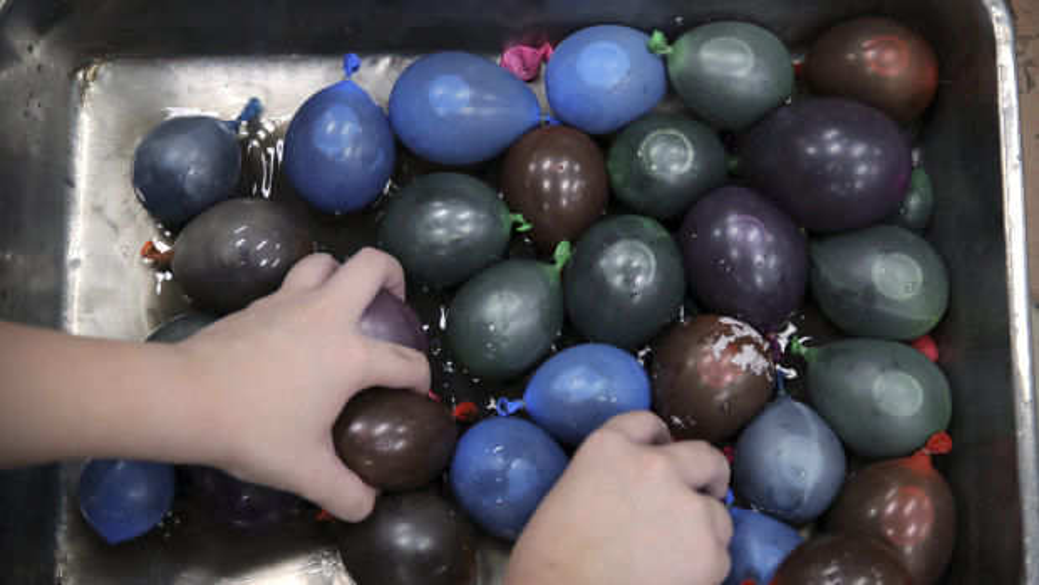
width of the dark maroon balloon at pixel (828, 161), in cm? No need to be exact. Answer: 5
How about the green water balloon at pixel (877, 394), does it exceed 2 centimeters across? True or false? Answer: True
The blue water balloon at pixel (339, 146) length, in cm? No need to be exact. Answer: 6
Any idea how wide the blue water balloon at pixel (339, 146) is, in cm? No need to be exact. Answer: 4
What does the green water balloon at pixel (877, 394) measure lengthwise, in cm? No need to be exact. Answer: 6
